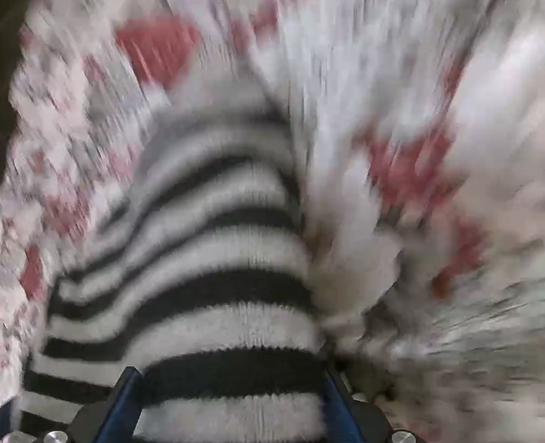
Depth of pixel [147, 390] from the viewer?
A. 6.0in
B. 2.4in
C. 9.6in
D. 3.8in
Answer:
D
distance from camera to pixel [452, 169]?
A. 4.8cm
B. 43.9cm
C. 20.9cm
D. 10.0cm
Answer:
D
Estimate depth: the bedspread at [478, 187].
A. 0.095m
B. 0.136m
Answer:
A
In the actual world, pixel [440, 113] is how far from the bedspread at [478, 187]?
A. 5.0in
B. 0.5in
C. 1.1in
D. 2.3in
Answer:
C
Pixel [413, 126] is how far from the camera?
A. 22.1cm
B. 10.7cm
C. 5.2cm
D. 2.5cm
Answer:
B
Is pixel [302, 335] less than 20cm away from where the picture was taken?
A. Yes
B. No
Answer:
A
